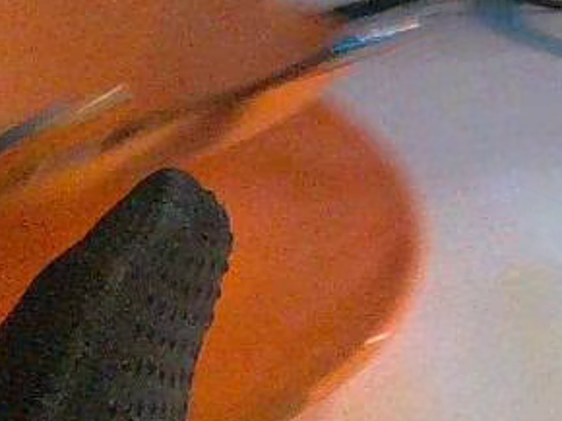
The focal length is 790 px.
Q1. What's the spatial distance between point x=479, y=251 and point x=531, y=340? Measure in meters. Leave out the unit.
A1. 0.042

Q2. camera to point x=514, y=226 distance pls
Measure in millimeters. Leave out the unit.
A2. 254

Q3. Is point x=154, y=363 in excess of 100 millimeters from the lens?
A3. no

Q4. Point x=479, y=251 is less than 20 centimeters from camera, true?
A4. no

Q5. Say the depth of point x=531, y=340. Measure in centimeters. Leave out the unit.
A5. 20.6

